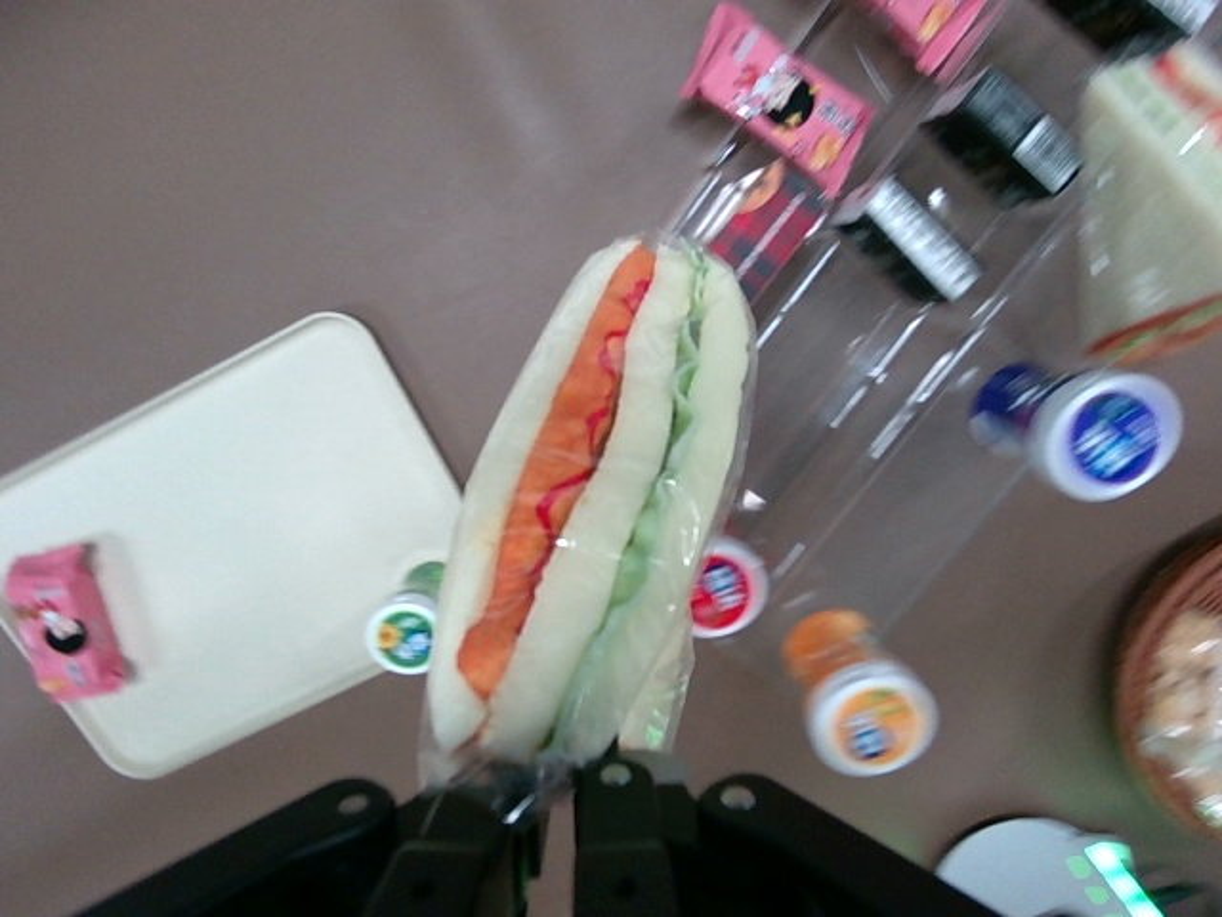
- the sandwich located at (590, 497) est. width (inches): 2.0
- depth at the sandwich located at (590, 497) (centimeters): 14.0
